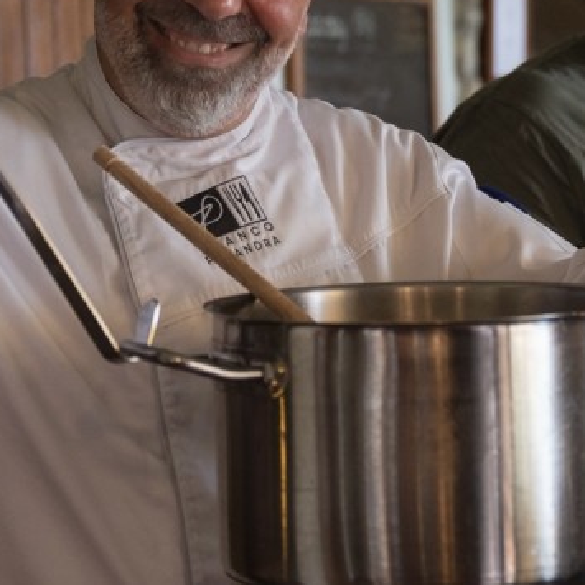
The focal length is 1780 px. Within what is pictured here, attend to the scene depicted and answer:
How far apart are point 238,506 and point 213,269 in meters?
0.34

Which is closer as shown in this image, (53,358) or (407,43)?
(53,358)

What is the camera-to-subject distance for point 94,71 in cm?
153

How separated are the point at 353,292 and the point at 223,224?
0.18 m

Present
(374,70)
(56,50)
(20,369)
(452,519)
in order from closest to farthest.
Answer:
1. (452,519)
2. (20,369)
3. (56,50)
4. (374,70)

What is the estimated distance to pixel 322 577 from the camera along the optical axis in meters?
1.09

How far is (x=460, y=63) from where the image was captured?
5.11m

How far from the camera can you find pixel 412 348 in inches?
41.2

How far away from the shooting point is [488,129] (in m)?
2.05

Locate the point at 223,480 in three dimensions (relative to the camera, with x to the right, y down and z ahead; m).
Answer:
(-0.05, 0.12, 1.19)

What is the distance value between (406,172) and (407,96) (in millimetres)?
3196

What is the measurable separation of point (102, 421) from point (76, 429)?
0.9 inches

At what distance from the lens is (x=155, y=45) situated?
147 cm

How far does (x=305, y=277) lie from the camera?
4.88 feet

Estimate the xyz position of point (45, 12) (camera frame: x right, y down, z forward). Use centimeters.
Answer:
(-50, -57, 362)

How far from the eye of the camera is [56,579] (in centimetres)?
140

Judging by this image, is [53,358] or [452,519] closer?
[452,519]

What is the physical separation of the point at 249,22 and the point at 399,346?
50 centimetres

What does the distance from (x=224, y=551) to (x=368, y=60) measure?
348 centimetres

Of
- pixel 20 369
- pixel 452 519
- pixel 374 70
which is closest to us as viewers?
pixel 452 519

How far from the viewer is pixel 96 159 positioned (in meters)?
1.22

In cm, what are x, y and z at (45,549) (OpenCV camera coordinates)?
(-19, 20, 140)
